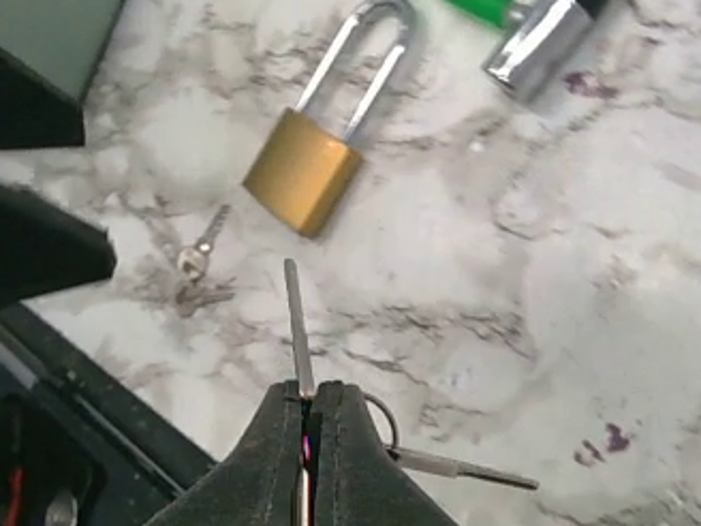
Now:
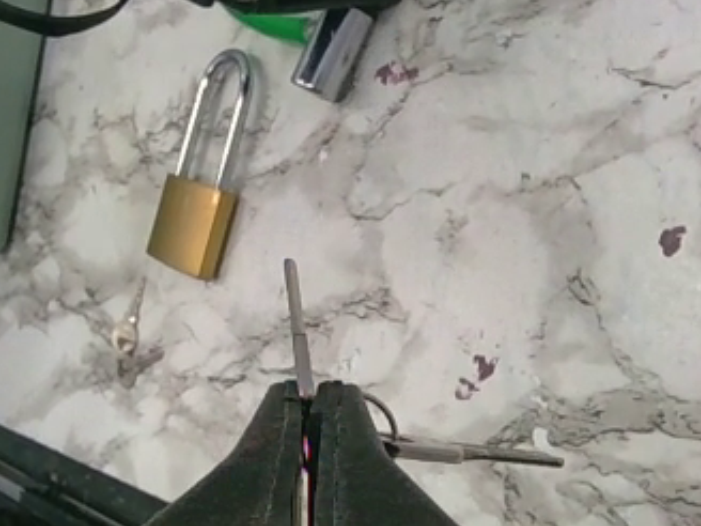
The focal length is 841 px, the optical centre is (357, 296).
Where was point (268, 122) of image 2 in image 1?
[416, 88]
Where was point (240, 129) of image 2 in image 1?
[384, 85]
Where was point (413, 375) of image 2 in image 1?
[528, 418]
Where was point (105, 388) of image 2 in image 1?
[156, 307]
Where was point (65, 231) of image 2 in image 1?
[143, 126]
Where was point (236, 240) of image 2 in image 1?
[349, 204]
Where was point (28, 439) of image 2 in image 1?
[53, 329]
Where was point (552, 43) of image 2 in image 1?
out of view
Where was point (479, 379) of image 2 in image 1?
[608, 450]
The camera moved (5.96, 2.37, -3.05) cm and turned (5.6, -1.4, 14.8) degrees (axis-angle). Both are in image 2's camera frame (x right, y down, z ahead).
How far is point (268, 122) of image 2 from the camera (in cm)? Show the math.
Same point in image 1: (416, 88)
Lens distortion: small
With the camera's turn undone = (416, 88) rotated by (-5.6, 1.4, -14.8) degrees = (391, 162)
Parallax in x = 391 - 268 = 123 px
Pixels from centre = 391 - 357 = 34 px
Depth = (focal length × move right - pixels from centre × move ahead) / parallax = (841 × 5.96 - 34 × (-3.05)) / 123 = (5012.36 - (-103.7)) / 123 = 5116.06 / 123 = 41.6 cm
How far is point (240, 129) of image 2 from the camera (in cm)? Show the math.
Same point in image 1: (384, 85)
Lens distortion: small
With the camera's turn undone = (384, 85) rotated by (-5.6, 1.4, -14.8) degrees = (360, 167)
Parallax in x = 360 - 240 = 120 px
Pixels from centre = 360 - 357 = 3 px
Depth = (focal length × move right - pixels from centre × move ahead) / parallax = (841 × 5.96 - 3 × (-3.05)) / 120 = (5012.36 - (-9.15)) / 120 = 5021.51 / 120 = 41.8 cm
